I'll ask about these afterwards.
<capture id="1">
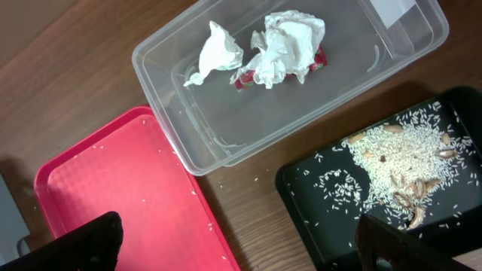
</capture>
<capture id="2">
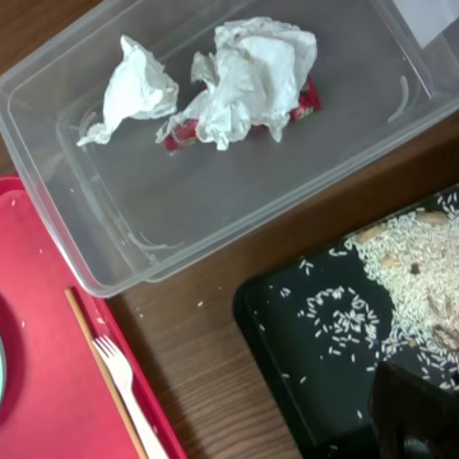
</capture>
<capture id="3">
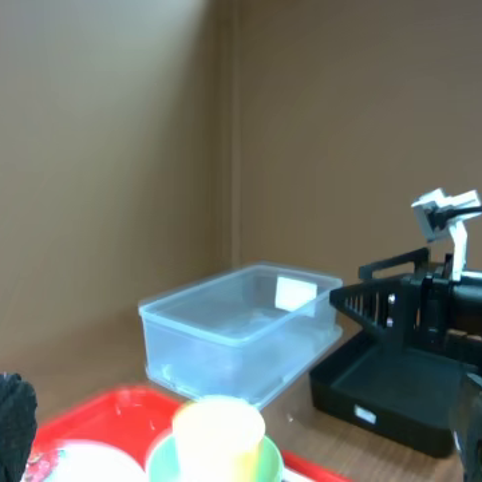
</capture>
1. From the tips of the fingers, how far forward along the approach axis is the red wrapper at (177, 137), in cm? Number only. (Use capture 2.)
28.5
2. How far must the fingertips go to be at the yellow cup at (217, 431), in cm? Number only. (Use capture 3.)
29.0
